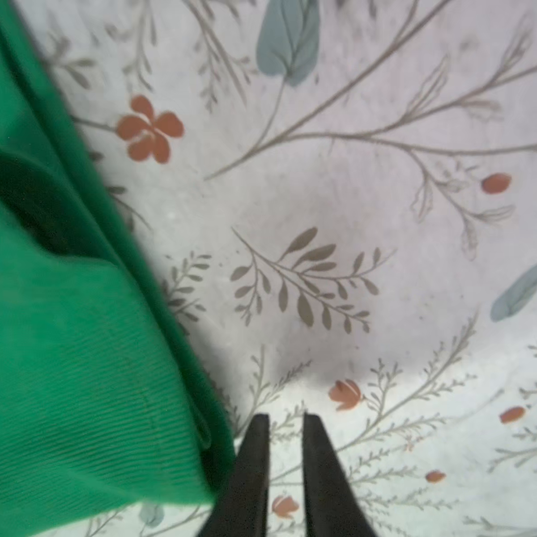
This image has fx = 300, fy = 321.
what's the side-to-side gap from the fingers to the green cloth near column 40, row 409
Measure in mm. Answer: left 89 millimetres
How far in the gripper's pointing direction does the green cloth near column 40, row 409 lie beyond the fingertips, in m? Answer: 0.014 metres
